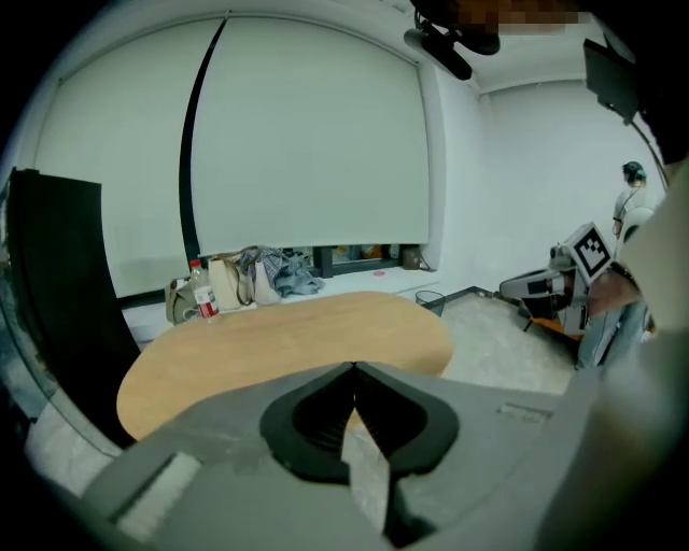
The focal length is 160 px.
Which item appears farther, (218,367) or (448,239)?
(448,239)

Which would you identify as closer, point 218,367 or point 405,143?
point 218,367

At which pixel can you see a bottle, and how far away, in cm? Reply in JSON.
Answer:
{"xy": [198, 290], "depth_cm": 40.7}

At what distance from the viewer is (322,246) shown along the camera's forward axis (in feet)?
3.43

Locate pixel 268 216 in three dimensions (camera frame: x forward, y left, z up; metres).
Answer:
(0.849, 0.453, 0.358)

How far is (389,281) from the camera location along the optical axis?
3.678ft

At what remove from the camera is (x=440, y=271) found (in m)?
1.31

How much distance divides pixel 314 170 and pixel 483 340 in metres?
1.65

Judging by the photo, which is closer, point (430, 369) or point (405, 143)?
point (430, 369)

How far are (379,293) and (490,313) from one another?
4.686 feet

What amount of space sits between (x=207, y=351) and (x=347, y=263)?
1.14 metres

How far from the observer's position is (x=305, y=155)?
798 millimetres

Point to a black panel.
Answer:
(53, 301)

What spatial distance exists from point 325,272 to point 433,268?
0.93 m

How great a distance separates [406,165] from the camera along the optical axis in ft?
3.40

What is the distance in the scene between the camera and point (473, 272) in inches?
63.52

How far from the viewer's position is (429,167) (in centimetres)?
112.2

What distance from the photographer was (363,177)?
96.2 cm

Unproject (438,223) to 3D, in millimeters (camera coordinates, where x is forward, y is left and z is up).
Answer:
(1195, -754, 458)
